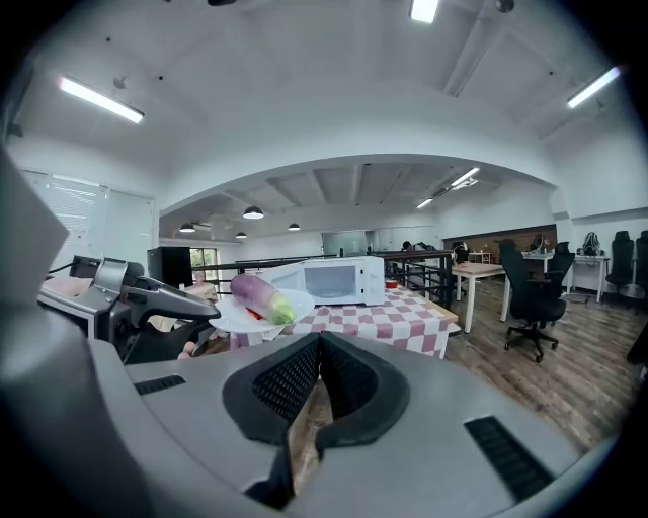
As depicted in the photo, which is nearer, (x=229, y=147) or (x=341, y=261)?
(x=341, y=261)

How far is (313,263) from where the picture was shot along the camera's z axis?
80.6 centimetres

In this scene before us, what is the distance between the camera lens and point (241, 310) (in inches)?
8.04

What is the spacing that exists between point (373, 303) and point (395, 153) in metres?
1.686

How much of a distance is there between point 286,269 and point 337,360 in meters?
0.582

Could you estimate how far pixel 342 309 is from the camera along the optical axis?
0.757 metres

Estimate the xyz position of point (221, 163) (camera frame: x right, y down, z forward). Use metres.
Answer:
(-1.450, -1.326, 1.741)

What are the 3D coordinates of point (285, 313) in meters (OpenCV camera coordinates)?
(-0.043, 0.064, 0.164)

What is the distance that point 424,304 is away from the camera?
68.8cm

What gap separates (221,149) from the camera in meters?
1.702

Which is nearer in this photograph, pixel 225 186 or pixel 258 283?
pixel 258 283

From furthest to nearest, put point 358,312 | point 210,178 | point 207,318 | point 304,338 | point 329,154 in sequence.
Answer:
point 210,178 > point 329,154 > point 358,312 > point 207,318 > point 304,338

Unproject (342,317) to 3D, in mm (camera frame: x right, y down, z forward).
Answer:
(87, 274, 660)

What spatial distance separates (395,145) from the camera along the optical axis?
1.444 metres

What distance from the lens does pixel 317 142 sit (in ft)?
5.097

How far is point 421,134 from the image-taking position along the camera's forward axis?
1370 mm

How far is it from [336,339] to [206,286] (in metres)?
1.915

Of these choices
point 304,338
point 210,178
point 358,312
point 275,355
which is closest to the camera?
point 275,355

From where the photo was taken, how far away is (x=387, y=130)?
1426 mm

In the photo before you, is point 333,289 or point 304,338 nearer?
point 304,338

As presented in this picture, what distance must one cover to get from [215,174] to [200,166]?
0.402 meters

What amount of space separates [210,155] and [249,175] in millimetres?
900

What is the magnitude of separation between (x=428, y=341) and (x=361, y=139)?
1.966 metres
